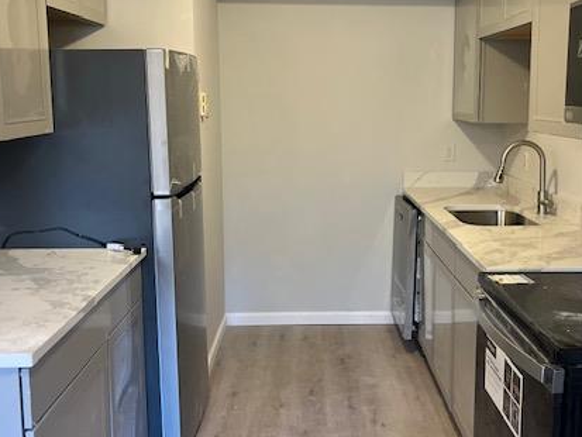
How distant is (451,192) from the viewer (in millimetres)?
3879

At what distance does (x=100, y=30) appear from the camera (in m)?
3.04

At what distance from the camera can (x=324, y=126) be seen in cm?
411

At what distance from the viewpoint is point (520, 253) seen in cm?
229

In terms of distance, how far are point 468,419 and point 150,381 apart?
125 centimetres

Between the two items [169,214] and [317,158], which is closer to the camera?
[169,214]

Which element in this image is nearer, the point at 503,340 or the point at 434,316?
the point at 503,340

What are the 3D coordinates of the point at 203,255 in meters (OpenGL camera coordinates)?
(-0.41, -0.17, -3.10)

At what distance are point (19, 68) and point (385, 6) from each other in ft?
8.10

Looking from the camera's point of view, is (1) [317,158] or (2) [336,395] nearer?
(2) [336,395]

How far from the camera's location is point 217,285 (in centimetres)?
397

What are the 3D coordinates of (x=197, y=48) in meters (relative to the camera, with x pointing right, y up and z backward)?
(-0.45, 0.83, -3.18)

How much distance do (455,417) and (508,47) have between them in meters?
1.94

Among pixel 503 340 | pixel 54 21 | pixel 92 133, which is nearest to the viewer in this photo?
pixel 503 340

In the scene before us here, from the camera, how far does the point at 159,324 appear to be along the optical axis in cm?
258

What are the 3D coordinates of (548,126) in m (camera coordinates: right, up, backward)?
(0.99, 0.35, -2.42)

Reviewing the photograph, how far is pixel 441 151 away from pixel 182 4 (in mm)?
1918

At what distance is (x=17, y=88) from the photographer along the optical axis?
2.15 meters

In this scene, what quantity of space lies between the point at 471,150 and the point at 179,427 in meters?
2.49

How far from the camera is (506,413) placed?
173cm

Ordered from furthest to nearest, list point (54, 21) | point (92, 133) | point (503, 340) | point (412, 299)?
point (412, 299), point (54, 21), point (92, 133), point (503, 340)

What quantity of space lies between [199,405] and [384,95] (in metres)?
2.19

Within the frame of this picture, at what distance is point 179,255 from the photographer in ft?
8.59
